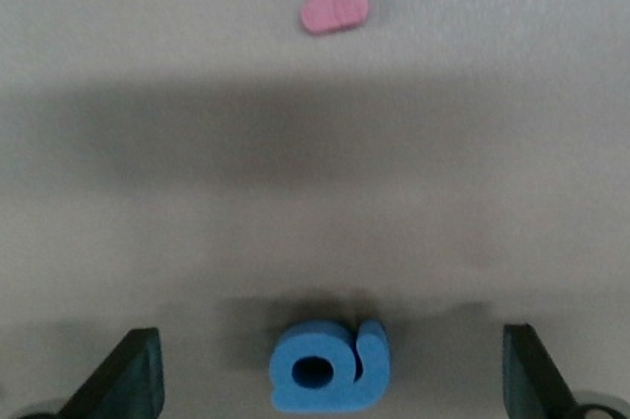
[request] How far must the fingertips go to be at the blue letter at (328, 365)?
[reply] 8 mm.
